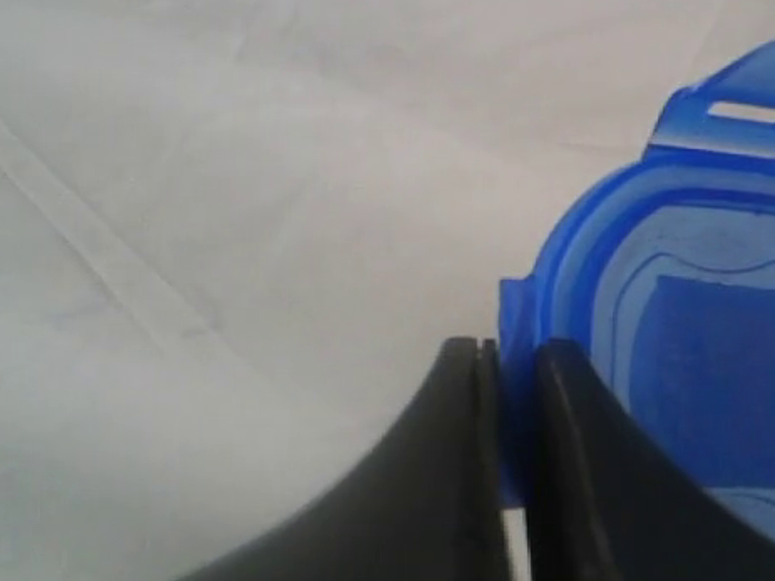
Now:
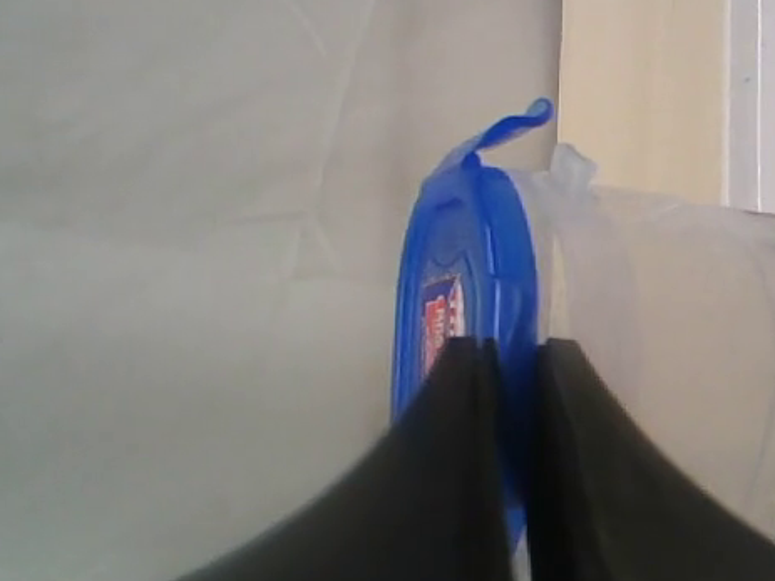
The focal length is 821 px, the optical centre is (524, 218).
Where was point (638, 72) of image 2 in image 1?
out of view
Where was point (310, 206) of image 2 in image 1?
[642, 143]
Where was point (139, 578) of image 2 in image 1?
hidden
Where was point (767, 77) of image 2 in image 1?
out of view
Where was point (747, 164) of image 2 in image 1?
out of view
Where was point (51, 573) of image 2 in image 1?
[329, 427]
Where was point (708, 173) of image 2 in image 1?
out of view
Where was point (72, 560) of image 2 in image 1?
[350, 421]
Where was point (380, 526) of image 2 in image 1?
on the gripper
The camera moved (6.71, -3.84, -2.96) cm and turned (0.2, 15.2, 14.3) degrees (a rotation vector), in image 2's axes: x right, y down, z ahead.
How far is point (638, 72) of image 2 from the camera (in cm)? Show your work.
Same point in image 1: out of view, so can't triangulate
Depth ~ 49.1 cm
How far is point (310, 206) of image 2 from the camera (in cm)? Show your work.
Same point in image 1: (642, 143)
Lens distortion: small
Corrected for the turn = (642, 143) rotated by (-0.2, -15.2, -14.3) degrees = (403, 146)
Shift in x = 403 - 310 = 93 px
Pixels from centre = 403 - 524 = -121 px
Depth = (focal length * move right - pixels from centre * move ahead) / shift = (821 * 6.71 - (-121) * (-2.96)) / 93 = (5508.91 - 358.16) / 93 = 5150.75 / 93 = 55.4 cm
